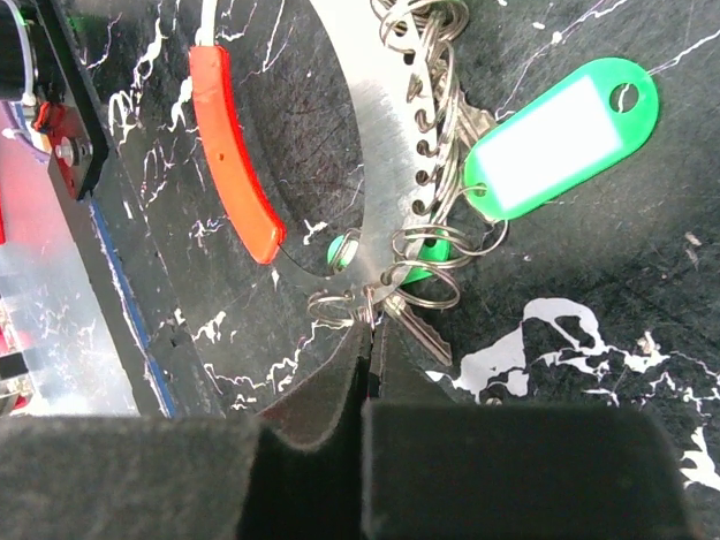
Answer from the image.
**Question:** Depth estimate for the surface at (174, 463), please. Roughly is fine.
**Answer:** Roughly 3 cm.

**Question:** Distance of the surface at (116, 311) from the lens? Roughly is fine.
**Answer:** Approximately 36 cm.

**Question:** which of the silver key near (417, 329) and the surface at (157, 415) does the camera see from farther away
**Answer:** The surface at (157, 415) is further.

**Question:** From the camera's point of view, which is nearer: the surface at (236, 340) or the surface at (662, 410)?
**Answer:** The surface at (662, 410) sits closer.

**Question:** How do the surface at (687, 273) and the surface at (408, 176) compare, which is closer to the camera?
**Answer:** The surface at (687, 273) sits closer.

